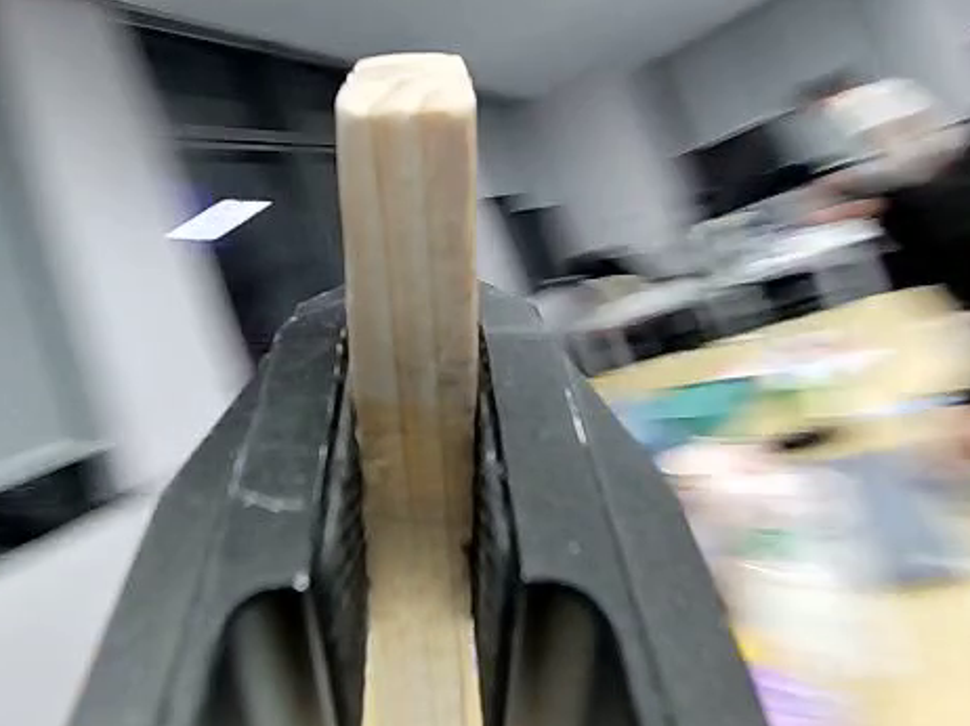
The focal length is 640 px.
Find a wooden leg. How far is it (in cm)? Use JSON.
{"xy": [412, 175], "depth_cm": 6.6}
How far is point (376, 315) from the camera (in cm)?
6.9
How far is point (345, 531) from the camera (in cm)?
6.4
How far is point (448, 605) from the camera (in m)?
0.080
